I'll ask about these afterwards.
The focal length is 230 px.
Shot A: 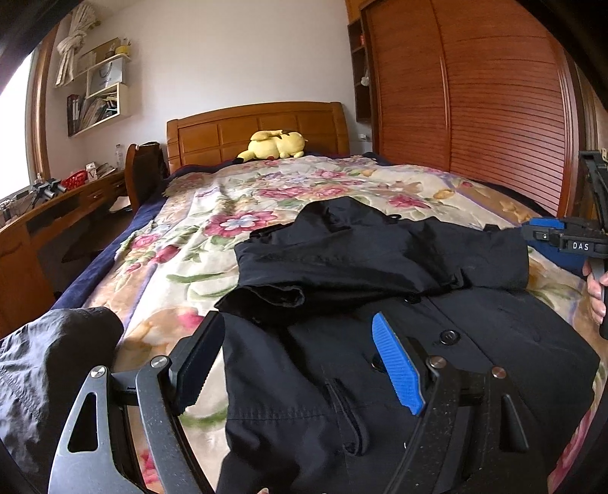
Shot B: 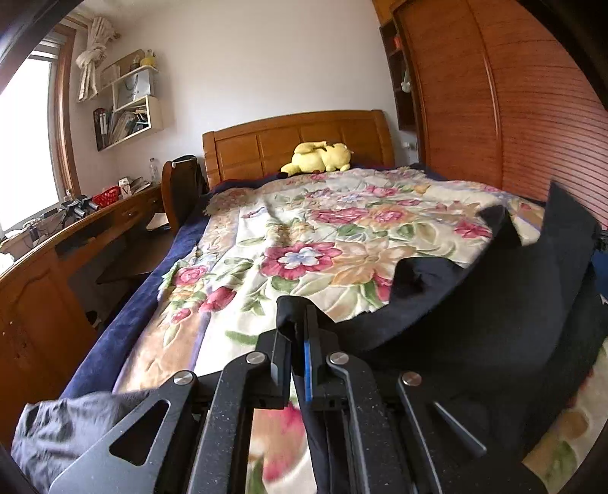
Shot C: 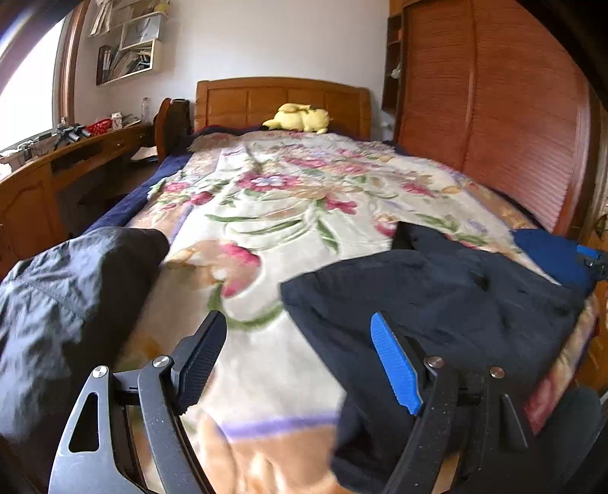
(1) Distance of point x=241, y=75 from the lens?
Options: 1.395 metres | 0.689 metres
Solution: 1.395 metres
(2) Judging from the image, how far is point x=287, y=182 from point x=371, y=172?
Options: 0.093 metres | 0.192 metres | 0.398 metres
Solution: 0.398 metres
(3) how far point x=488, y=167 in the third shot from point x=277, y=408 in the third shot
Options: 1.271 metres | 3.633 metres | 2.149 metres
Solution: 1.271 metres
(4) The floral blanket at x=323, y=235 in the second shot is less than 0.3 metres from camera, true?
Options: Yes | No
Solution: No
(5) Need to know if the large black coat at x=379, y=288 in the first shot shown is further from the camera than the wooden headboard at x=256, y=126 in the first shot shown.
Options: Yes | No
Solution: No
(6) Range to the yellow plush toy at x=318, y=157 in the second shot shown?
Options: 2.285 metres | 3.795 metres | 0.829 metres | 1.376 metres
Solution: 1.376 metres
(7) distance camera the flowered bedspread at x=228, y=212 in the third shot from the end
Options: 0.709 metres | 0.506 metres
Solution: 0.709 metres
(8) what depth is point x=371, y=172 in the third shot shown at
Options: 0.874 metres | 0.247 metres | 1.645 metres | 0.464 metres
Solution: 0.874 metres
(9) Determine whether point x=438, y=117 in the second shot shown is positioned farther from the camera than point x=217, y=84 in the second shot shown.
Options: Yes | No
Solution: No
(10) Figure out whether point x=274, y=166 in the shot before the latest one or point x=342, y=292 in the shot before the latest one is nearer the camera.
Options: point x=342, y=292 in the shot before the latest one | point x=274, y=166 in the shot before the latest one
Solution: point x=342, y=292 in the shot before the latest one
